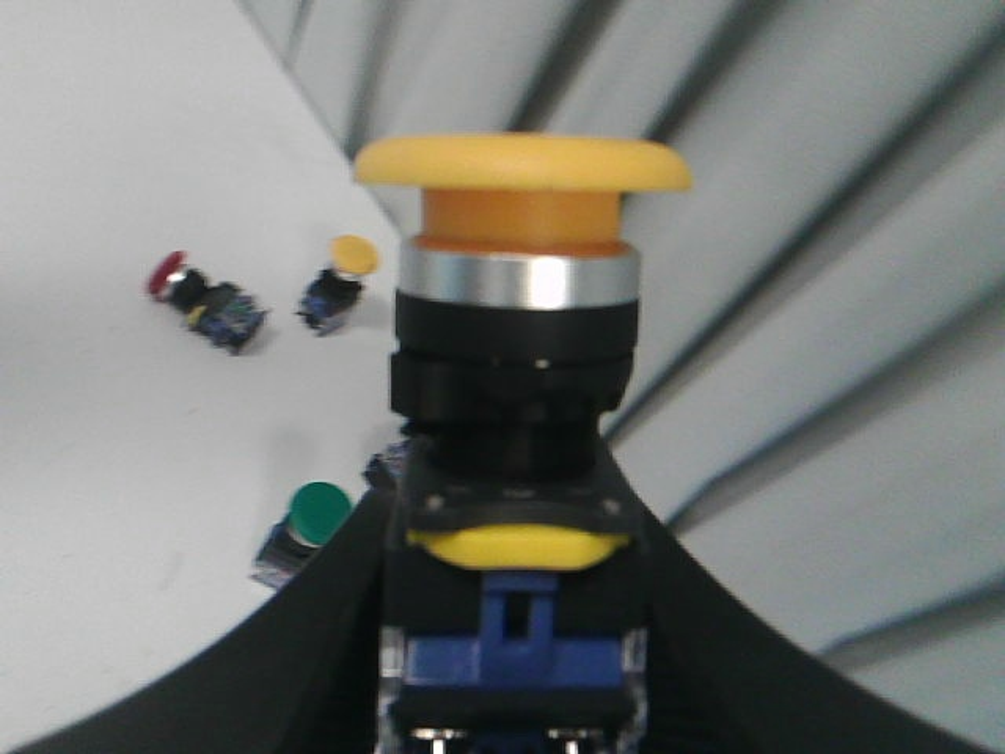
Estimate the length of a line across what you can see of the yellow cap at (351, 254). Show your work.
Actual span ≈ 3.4 cm
Opposite edges: (332, 254), (377, 254)
Span in pixels = 377 − 332 = 45 px
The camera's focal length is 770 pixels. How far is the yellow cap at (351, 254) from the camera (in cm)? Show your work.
Distance = focal length × actual span ÷ span in pixels = 770 × 3.4 ÷ 45 = 58.2 cm
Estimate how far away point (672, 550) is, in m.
0.099
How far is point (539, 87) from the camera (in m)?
0.586
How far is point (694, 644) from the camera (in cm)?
7.5
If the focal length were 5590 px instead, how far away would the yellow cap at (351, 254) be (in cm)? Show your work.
Distance = focal length × actual span ÷ span in pixels = 5590 × 3.4 ÷ 45 = 422.4 cm
